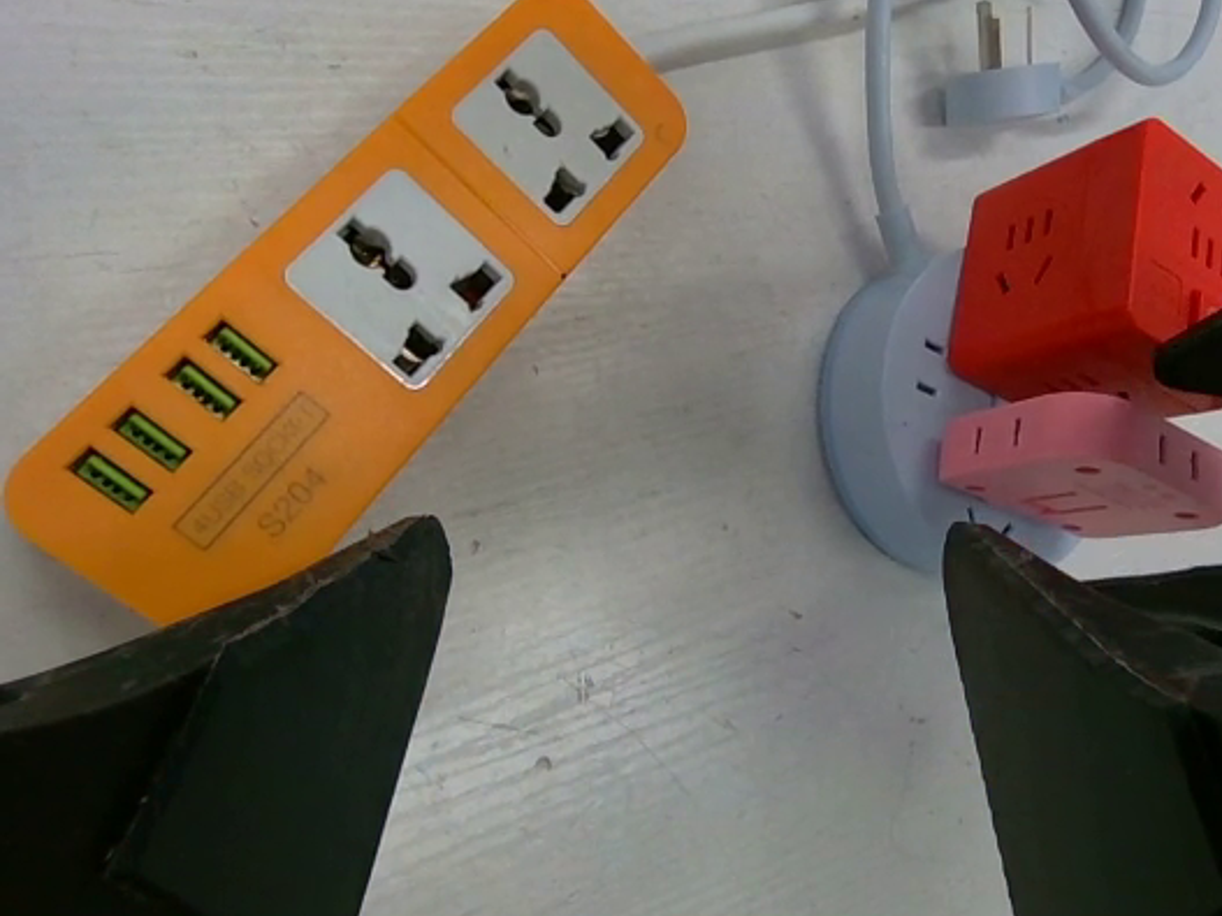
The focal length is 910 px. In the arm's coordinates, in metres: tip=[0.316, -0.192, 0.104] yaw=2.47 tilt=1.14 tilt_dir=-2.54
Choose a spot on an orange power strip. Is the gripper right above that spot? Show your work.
Orange power strip: at (235, 448)
Where the gripper would land: (515, 557)
Error right in the image ≈ -0.065 m
Error up in the image ≈ 0.017 m
Image right, in the arm's axes = (cos(yaw), sin(yaw)) = (cos(2.47), sin(2.47)) = (-0.783, 0.622)
Image up, in the arm's axes = (-sin(yaw), cos(yaw)) = (-0.622, -0.783)
Move = error right · image right + error up · image up = -0.065 · (-0.783, 0.622) + 0.017 · (-0.622, -0.783) = (0.040, -0.054) m
Goal = tip + move = (0.316, -0.192) + (0.040, -0.054) = (0.356, -0.246) m
Length of the move = √(0.040² + (-0.054)²) = 0.067 m
Lined up (within 0.02 m)? 0.067 ≥ 0.02, so no
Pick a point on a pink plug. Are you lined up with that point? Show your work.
Pink plug: at (1084, 464)
Where the gripper would land: (515, 557)
Error right in the image ≈ 0.109 m
Error up in the image ≈ 0.022 m
Image right, in the arm's axes = (cos(yaw), sin(yaw)) = (cos(2.47), sin(2.47)) = (-0.783, 0.622)
Image up, in the arm's axes = (-sin(yaw), cos(yaw)) = (-0.622, -0.783)
Move = error right · image right + error up · image up = 0.109 · (-0.783, 0.622) + 0.022 · (-0.622, -0.783) = (-0.099, 0.051) m
Goal = tip + move = (0.316, -0.192) + (-0.099, 0.051) = (0.217, -0.141) m
Length of the move = √((-0.099)² + 0.051²) = 0.111 m
Lined up (within 0.02 m)? 0.111 ≥ 0.02, so no
